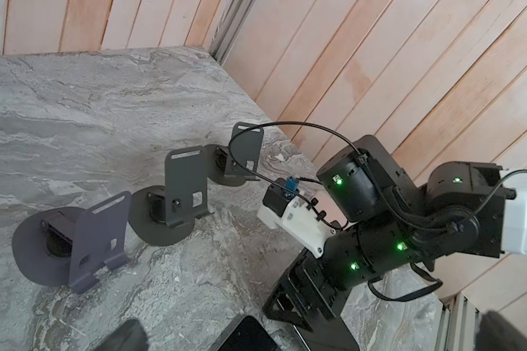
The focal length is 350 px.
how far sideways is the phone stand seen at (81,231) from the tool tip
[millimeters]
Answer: 194 to the left
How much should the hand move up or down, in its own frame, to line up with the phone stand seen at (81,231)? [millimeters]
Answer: 118 down
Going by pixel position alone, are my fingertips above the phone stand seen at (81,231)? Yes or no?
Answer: No.
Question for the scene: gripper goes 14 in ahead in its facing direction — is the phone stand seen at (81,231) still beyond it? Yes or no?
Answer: No.
